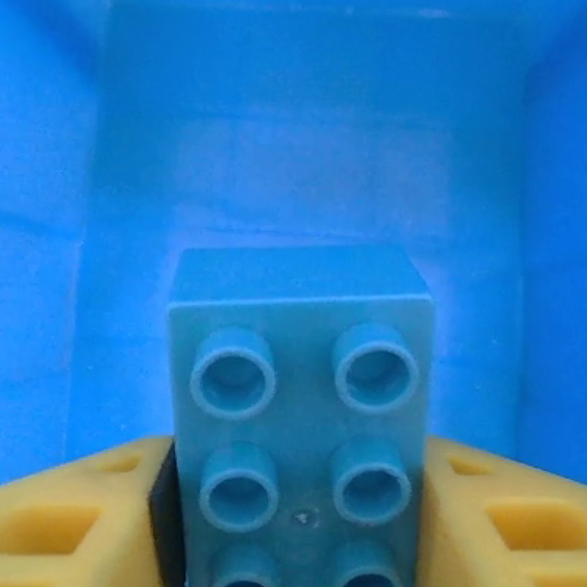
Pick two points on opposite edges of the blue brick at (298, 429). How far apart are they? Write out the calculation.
Physical size ≈ 3.1 cm
Opposite edges: (175, 429), (425, 429)
Size in pixels = 425 − 175 = 250 px
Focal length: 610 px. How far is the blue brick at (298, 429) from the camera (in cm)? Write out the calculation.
Depth = focal length × physical size / size in pixels = 610 × 3.1 / 250 = 7.6 cm
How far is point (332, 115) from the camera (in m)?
0.174
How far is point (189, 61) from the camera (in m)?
0.178
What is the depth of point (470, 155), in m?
0.170
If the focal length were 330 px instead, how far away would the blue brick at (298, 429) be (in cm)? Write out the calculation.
Depth = focal length × physical size / size in pixels = 330 × 3.1 / 250 = 4.1 cm
